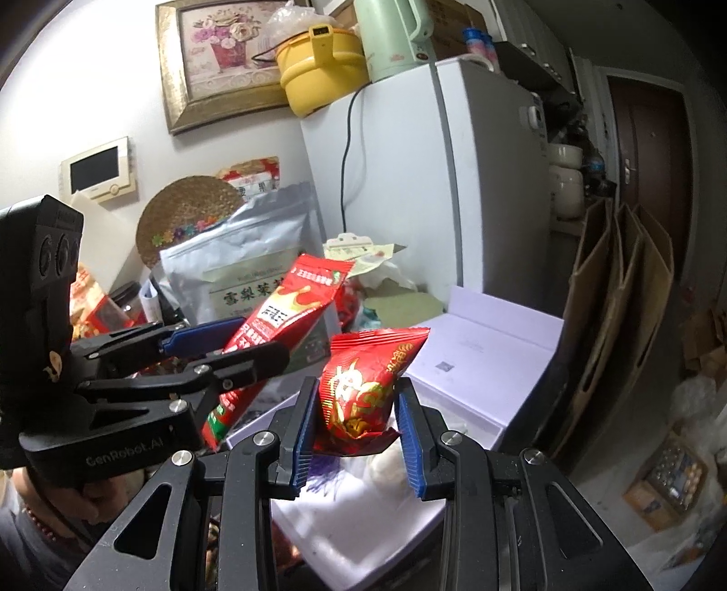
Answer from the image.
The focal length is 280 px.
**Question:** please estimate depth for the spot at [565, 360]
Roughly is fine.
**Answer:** 401 mm.

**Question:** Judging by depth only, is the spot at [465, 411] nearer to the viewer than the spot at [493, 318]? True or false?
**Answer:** True.

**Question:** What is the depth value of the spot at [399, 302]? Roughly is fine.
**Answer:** 509 mm.

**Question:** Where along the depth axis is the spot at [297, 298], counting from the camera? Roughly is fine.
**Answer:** 158 mm.

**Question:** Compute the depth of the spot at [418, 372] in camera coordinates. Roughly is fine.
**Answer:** 328 mm.

